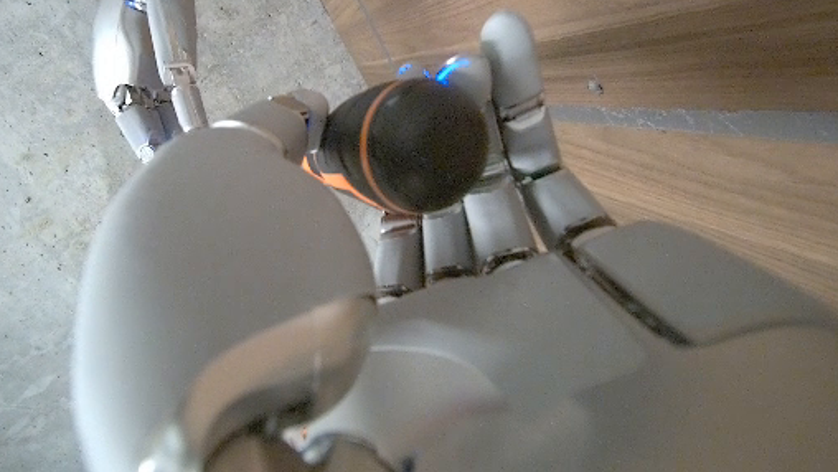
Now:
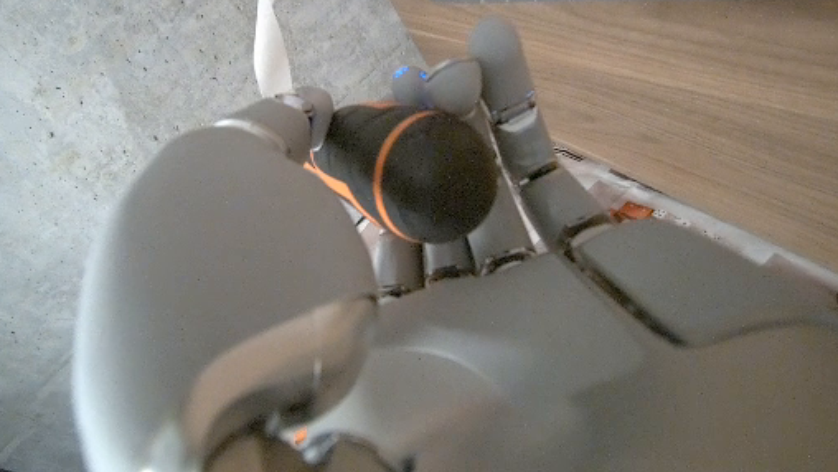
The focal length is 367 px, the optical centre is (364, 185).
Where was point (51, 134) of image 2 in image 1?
[28, 199]
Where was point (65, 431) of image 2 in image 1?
out of view
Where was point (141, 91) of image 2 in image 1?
[128, 164]
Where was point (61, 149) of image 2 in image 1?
[35, 214]
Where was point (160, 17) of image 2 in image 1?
hidden
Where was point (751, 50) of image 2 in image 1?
[683, 175]
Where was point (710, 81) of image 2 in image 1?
[654, 199]
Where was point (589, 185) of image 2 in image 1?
hidden
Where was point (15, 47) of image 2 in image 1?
[13, 113]
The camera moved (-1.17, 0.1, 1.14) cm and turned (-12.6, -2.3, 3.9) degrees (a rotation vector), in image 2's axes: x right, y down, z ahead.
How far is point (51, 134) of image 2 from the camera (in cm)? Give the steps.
Same point in image 1: (28, 199)
Lens distortion: small
Corrected for the turn = (28, 199) rotated by (12.6, 2.3, -3.9) degrees = (50, 141)
Shift in y = 141 - 134 = 7 px, too small to triangulate
Estimated depth ≈ 76.2 cm
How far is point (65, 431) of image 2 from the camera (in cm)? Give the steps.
Same point in image 1: out of view, so can't triangulate
Estimated depth ≈ 103.8 cm
